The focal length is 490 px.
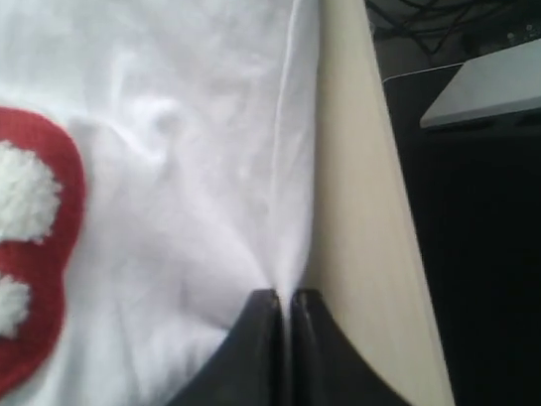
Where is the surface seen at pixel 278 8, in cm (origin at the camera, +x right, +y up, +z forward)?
(0.2, 5.8, 14.6)

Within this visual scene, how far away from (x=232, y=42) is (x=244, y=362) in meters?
0.098

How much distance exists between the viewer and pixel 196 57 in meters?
0.146

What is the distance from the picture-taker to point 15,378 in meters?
0.121

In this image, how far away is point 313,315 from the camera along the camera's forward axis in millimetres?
100

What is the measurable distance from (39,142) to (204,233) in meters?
0.051

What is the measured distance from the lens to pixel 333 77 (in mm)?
141

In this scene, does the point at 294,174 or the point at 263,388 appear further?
the point at 294,174

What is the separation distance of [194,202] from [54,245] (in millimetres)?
38

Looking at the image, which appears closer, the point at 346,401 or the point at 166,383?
the point at 346,401

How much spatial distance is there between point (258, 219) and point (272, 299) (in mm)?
32

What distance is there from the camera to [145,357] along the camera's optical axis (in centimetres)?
12.8

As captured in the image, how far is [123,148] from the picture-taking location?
14.0 centimetres

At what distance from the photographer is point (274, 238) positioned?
132 millimetres

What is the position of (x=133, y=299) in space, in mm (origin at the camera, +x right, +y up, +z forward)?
(-37, -26, 133)

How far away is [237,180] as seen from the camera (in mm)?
139

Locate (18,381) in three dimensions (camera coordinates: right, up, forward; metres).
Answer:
(-0.061, -0.043, 0.122)

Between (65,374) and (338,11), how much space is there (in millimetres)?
123

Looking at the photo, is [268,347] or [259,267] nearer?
[268,347]

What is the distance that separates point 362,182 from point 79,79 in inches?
3.44

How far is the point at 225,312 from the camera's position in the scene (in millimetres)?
130
